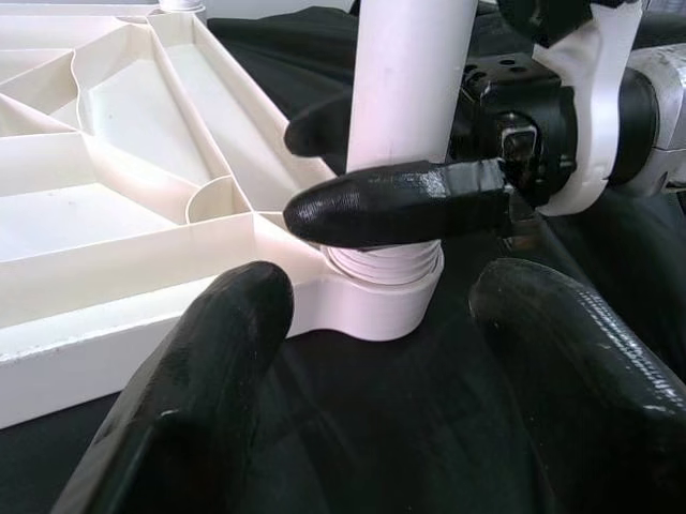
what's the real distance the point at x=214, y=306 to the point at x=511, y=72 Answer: 12.9 centimetres
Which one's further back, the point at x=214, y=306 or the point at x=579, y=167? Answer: the point at x=579, y=167
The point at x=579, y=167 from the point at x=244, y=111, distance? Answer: 14.8 centimetres
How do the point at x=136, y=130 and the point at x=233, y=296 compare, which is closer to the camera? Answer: the point at x=233, y=296
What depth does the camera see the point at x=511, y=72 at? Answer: 14.6 centimetres
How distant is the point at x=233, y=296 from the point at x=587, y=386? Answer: 5.5 centimetres
